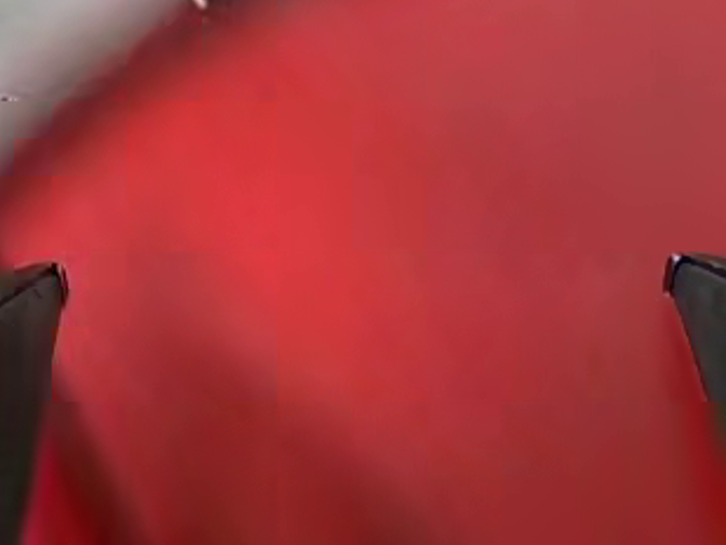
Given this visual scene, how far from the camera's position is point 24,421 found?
0.089 metres

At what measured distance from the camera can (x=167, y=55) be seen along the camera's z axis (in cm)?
15.1

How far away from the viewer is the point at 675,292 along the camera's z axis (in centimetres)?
11.1

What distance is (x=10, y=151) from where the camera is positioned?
0.472 ft

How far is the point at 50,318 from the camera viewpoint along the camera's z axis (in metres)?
0.099

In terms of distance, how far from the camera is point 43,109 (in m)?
0.148

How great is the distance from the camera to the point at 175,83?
14.8 cm

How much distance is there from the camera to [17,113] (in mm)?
148
